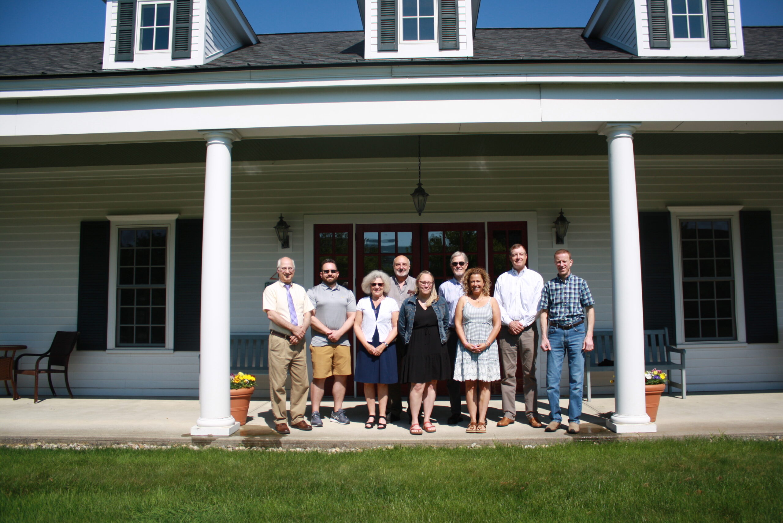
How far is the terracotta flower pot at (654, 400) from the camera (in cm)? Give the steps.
Edge pixels: (653, 384), (654, 422)
Real span ≈ 37.4 cm
Apparent span = √((654 − 653)² + (422 − 384)²) = 38 px
Focal length ≈ 500 px
Distance = focal length × real span / apparent span = 500 × 37.4 / 38 = 492.1 cm
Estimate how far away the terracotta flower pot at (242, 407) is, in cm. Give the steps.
Edge pixels: (242, 388), (243, 425)
Real span ≈ 38.6 cm
Apparent span = √((243 − 242)² + (425 − 388)²) = 37 px
Distance = focal length × real span / apparent span = 500 × 38.6 / 37 = 521.6 cm
